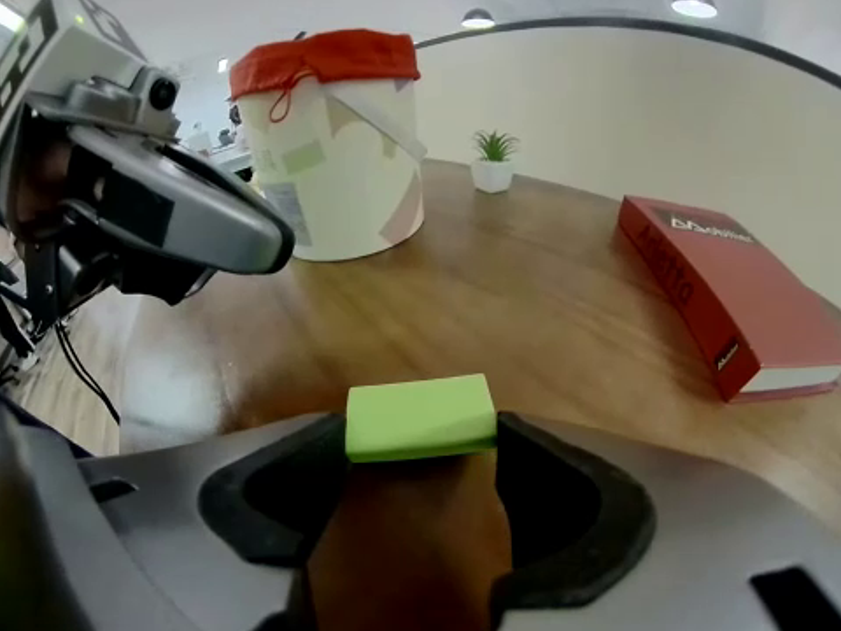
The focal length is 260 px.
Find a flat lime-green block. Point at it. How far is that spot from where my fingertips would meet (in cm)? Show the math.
Where the fingertips would meet: pixel (407, 407), depth ≈ 10.7 cm
Flat lime-green block: pixel (421, 416), depth ≈ 9.4 cm
Forward = object depth − fingertip depth = 9.4 − 10.7 = -1.3 cm
Right of the fingertips ≈ 0.6 cm
Down from the fingertips ≈ -0.3 cm
Distance = √(forward² + right² + down²) = √((-1.3)² + 0.6² + (-0.3)²) = 1.5 cm
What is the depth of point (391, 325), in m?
0.180
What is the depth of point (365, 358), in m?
0.159
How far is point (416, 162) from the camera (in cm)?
25.5
